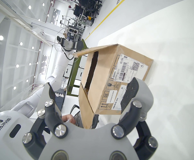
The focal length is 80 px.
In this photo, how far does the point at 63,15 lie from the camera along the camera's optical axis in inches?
213.63

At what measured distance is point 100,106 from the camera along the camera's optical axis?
0.262 meters

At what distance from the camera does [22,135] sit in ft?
0.947

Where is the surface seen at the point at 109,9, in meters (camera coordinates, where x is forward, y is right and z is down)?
(2.393, 0.421, -2.347)

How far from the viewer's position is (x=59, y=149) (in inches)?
1.80

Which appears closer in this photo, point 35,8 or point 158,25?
point 158,25

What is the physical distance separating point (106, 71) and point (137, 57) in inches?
4.35

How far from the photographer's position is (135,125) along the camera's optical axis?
65 mm

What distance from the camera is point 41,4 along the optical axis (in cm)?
436.9

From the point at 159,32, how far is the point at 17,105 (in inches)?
33.90

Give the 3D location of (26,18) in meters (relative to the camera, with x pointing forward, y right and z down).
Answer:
(3.647, -4.006, -3.520)

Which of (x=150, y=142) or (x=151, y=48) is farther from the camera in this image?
(x=151, y=48)

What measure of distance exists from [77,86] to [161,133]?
1194mm

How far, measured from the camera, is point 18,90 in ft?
15.110

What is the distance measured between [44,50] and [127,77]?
7.571 m

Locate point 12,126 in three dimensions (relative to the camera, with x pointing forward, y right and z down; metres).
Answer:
(0.276, -0.364, 0.202)

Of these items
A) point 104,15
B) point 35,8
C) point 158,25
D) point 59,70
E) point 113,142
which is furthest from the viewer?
point 35,8

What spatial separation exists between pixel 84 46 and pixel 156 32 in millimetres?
726

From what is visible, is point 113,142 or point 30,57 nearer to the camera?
point 113,142

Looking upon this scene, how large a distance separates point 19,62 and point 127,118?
6.635 metres

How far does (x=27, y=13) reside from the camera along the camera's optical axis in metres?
3.640

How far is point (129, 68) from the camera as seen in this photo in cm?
24.8

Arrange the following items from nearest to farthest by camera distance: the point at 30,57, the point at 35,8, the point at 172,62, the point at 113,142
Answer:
the point at 113,142 → the point at 172,62 → the point at 35,8 → the point at 30,57
